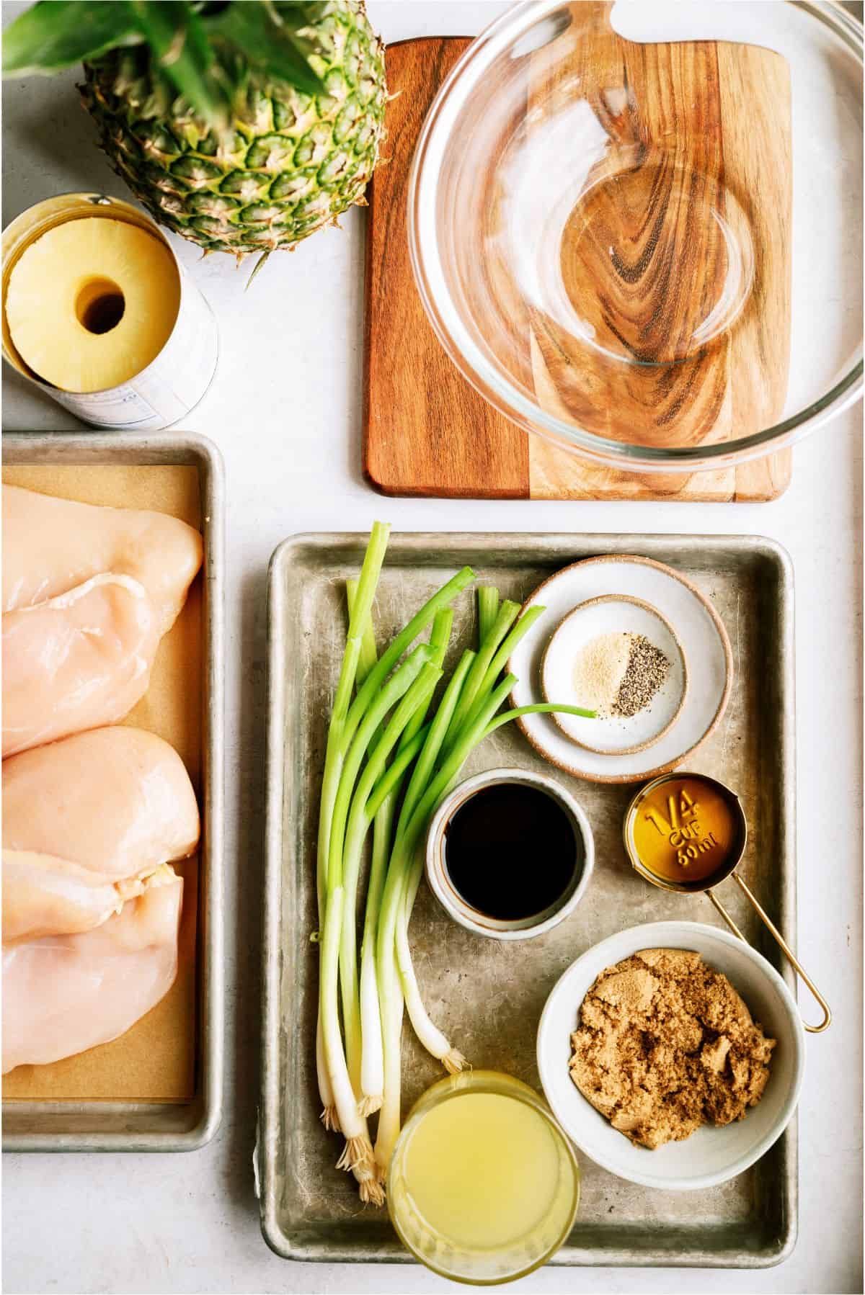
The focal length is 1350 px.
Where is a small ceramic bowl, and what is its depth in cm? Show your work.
Position in the image: (708, 1140)
Opposite edges: (667, 1189), (685, 922)
Size in the image = sqrt((685 - 667)^2 + (1189 - 922)^2) = 268 px
Real size: about 11.4 cm
Distance from the camera = focal length * real size / size in the image = 1350 * 11.4 / 268 = 57.4 cm
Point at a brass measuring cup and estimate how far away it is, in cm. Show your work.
Position in the image: (719, 873)
Opposite edges: (646, 785), (830, 1023)
Size in the image = sqrt((830 - 646)^2 + (1023 - 785)^2) = 301 px
Real size: about 13.1 cm
Distance from the camera = focal length * real size / size in the image = 1350 * 13.1 / 301 = 58.8 cm
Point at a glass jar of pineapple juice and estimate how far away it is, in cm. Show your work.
Position in the image: (481, 1179)
Opposite edges: (476, 1072), (489, 1282)
Size in the image = sqrt((489 - 476)^2 + (1282 - 1072)^2) = 210 px
Real size: about 8.8 cm
Distance from the camera = focal length * real size / size in the image = 1350 * 8.8 / 210 = 56.6 cm
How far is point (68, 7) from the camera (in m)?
0.46
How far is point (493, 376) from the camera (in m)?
0.55
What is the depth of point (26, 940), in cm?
58.9
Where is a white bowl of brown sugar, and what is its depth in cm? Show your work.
Position in the image: (672, 1054)
Opposite edges: (594, 946), (750, 1163)
Size in the image = sqrt((750 - 594)^2 + (1163 - 946)^2) = 267 px
Real size: about 11.5 cm
Distance from the camera = focal length * real size / size in the image = 1350 * 11.5 / 267 = 58.1 cm
